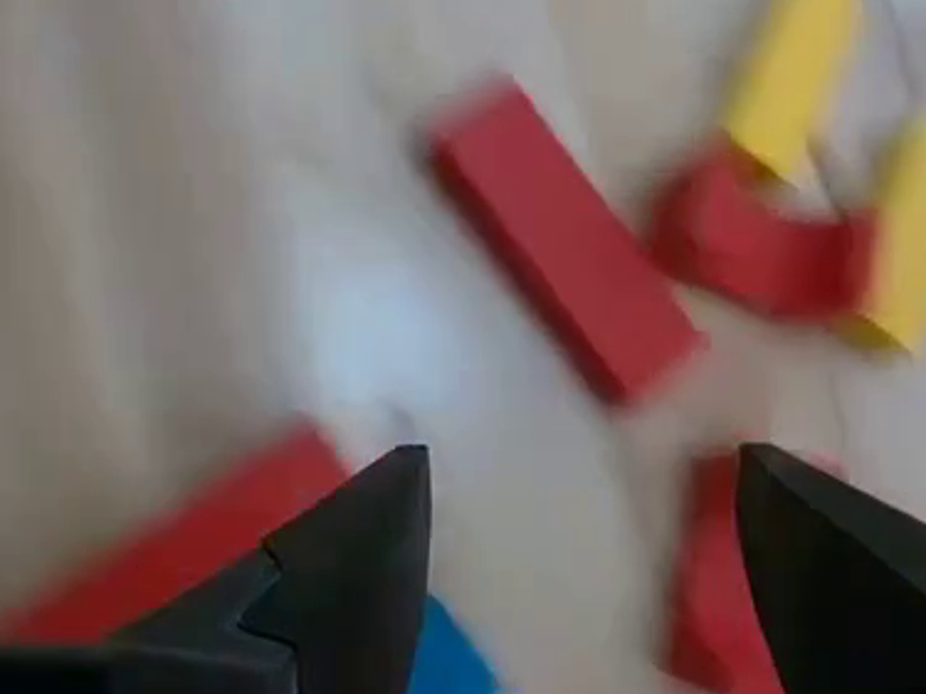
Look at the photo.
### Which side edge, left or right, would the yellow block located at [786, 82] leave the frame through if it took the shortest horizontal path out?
right

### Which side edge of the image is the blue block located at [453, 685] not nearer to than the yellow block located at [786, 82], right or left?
right

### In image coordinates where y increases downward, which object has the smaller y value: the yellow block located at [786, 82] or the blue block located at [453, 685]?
the yellow block

